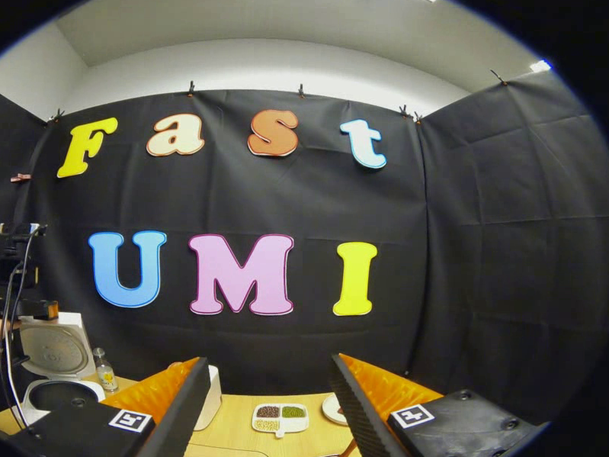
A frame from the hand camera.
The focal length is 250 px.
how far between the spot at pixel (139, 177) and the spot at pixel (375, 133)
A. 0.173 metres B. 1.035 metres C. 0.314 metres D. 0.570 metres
B
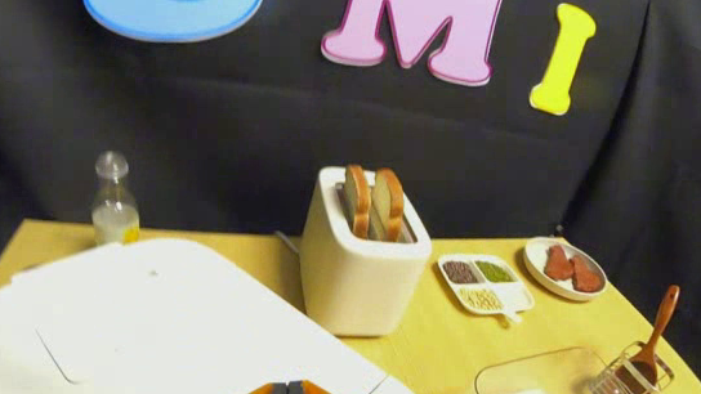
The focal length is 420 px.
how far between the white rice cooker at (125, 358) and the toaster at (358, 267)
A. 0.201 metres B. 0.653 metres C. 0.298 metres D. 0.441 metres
C
